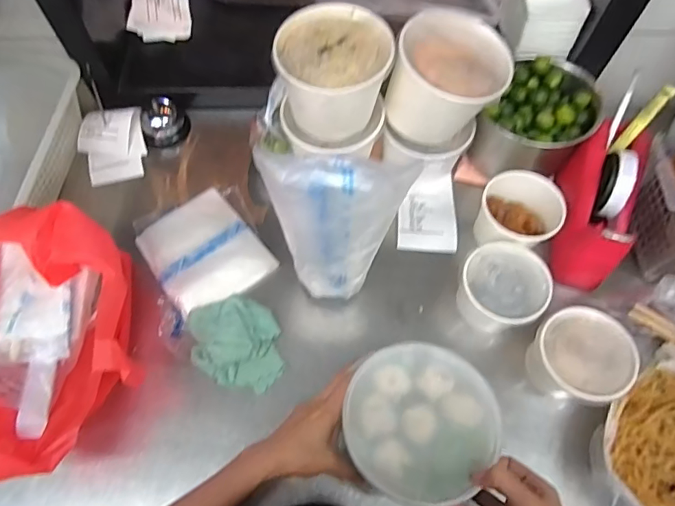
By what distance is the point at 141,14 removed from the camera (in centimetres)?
76.4

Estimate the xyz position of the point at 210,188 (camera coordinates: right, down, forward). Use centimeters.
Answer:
(-18.9, -9.5, 68.5)

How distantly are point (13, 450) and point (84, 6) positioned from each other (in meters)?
0.648

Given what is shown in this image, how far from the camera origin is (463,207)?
2.374 feet

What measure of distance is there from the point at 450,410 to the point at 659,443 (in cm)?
21.4

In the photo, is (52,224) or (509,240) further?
(509,240)

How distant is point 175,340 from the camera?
593 millimetres

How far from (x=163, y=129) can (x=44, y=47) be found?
0.210 meters

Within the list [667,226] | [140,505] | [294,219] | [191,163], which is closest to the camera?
[294,219]

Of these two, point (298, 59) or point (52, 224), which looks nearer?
point (52, 224)

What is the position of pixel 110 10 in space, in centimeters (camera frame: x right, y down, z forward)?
(-37.9, -40.3, 75.4)

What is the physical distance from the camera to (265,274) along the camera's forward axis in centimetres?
63.4

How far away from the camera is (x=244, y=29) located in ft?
2.616

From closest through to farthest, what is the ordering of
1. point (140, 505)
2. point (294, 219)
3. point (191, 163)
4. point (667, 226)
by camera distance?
point (294, 219), point (140, 505), point (667, 226), point (191, 163)

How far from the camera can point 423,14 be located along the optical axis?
0.583 m

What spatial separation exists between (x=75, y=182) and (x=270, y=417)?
47.2 centimetres

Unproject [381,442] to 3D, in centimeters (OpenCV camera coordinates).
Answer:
(4.0, 18.1, 46.8)

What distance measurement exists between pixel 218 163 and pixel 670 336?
1.886ft

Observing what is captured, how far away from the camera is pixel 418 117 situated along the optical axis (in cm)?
62.0

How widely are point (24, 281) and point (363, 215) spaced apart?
0.372 meters

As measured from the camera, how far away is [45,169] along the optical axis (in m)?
0.599

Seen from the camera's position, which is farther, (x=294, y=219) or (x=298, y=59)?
(x=298, y=59)

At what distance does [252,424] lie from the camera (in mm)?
567
